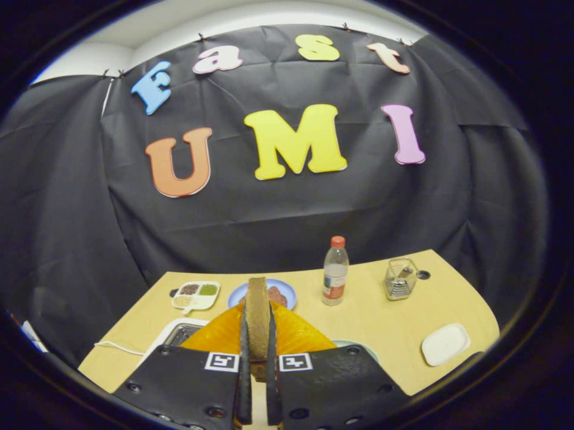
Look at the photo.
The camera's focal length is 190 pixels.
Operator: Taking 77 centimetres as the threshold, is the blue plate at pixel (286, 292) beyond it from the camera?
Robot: nope
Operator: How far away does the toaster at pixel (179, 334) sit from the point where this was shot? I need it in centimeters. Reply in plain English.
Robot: Around 24.0 centimetres.
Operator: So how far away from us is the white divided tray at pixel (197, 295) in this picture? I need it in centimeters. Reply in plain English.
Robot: That's 53.9 centimetres.
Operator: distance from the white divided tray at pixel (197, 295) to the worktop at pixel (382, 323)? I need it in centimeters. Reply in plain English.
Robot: Close to 57.8 centimetres.
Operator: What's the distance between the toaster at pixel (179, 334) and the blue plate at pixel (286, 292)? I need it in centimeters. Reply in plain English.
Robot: Straight line: 36.6 centimetres.
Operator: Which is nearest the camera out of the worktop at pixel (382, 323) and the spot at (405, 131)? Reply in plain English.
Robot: The nearer one is the worktop at pixel (382, 323).
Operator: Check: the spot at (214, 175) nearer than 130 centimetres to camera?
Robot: yep
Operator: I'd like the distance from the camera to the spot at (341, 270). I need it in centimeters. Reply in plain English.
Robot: Its depth is about 44.7 centimetres.
